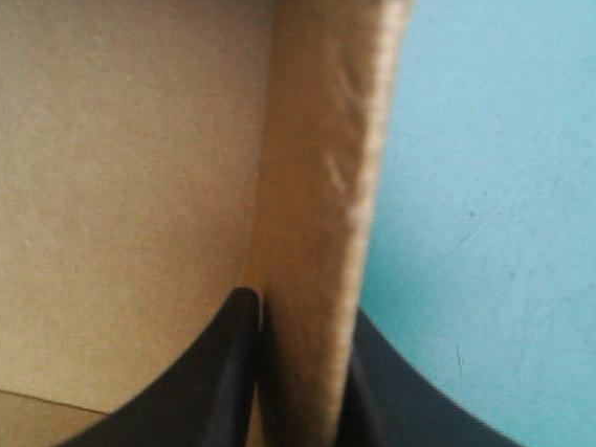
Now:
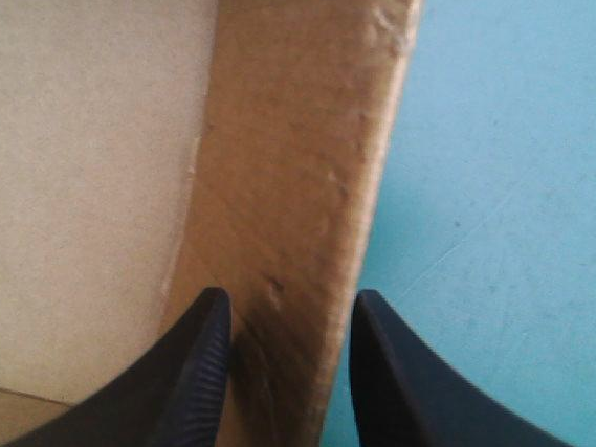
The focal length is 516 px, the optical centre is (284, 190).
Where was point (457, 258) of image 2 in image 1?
[474, 246]
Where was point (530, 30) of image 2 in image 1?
[523, 31]
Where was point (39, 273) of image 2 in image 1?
[75, 280]
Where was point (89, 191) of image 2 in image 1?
[123, 199]
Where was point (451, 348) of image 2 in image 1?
[477, 337]
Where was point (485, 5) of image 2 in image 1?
[479, 11]
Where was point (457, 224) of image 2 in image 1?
[471, 214]
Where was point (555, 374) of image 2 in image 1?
[583, 359]
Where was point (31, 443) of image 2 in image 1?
on the gripper
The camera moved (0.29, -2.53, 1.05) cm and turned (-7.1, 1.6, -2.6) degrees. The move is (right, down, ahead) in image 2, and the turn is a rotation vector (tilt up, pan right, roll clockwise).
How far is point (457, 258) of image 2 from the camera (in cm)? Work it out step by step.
In image 1: (474, 246)
Lens distortion: small
Without the rotation = (474, 246) rotated by (7.1, -1.6, 2.6) degrees = (455, 190)
Disparity in y = 190 - 258 = -68 px
Pixels from centre = 190 - 190 = 0 px
Depth = (focal length * move down - pixels from centre * move ahead) / disparity = (516 * (-2.53) - 0 * 1.05) / (-68) = (-1305.48 - 0) / (-68) = -1305.48 / (-68) = 19.2 cm
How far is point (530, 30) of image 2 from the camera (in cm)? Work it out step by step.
In image 1: (523, 31)
Lens distortion: small
Without the rotation = (523, 31) rotated by (7.1, -1.6, 2.6) degrees = (525, -28)
Disparity in y = -28 - 30 = -58 px
Pixels from centre = -28 - 190 = -218 px
Depth = (focal length * move down - pixels from centre * move ahead) / disparity = (516 * (-2.53) - (-218) * 1.05) / (-58) = (-1305.48 - (-228.9)) / (-58) = -1076.58 / (-58) = 18.6 cm
